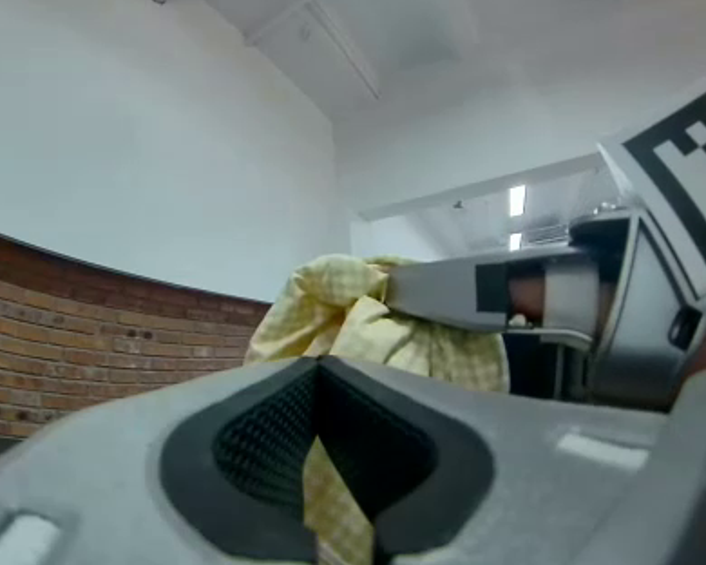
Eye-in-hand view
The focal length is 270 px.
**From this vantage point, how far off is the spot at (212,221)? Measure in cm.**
116.1 cm

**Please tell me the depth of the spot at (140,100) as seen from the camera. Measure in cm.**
78.8 cm

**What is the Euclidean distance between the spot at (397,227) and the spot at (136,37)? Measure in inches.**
127.3 in

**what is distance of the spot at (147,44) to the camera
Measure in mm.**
751 mm

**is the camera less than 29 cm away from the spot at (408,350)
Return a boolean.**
True

